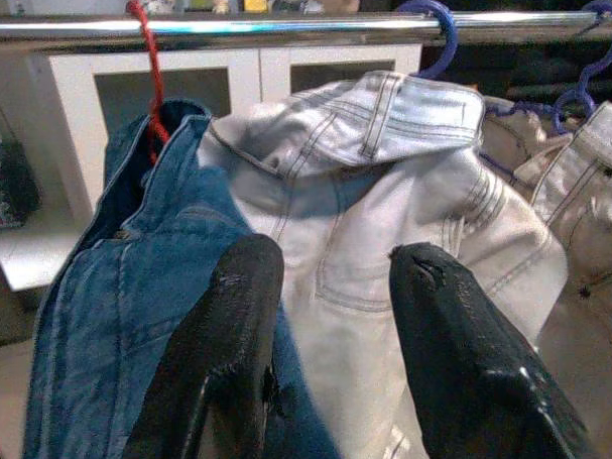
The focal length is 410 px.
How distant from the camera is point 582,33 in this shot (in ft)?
0.95

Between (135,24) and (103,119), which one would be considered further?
(103,119)

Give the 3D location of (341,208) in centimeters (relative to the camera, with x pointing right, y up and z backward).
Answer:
(2.3, 1.4, -26.5)

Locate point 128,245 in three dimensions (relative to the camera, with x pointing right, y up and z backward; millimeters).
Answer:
(-77, -7, -177)

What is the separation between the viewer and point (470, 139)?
23.9 centimetres

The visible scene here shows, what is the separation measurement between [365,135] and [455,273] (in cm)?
17.2

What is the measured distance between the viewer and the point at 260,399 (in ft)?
0.22

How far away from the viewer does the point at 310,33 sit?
225 millimetres

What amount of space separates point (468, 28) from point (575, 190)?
151 millimetres

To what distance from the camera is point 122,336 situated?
155mm

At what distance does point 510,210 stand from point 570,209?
0.10 meters

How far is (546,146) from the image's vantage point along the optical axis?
0.34 meters

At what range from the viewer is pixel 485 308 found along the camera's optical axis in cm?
7.1

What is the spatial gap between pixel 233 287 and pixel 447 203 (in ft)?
0.66

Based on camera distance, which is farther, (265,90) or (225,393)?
(265,90)

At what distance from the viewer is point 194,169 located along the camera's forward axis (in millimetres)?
211

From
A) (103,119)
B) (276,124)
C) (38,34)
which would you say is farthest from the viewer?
(103,119)
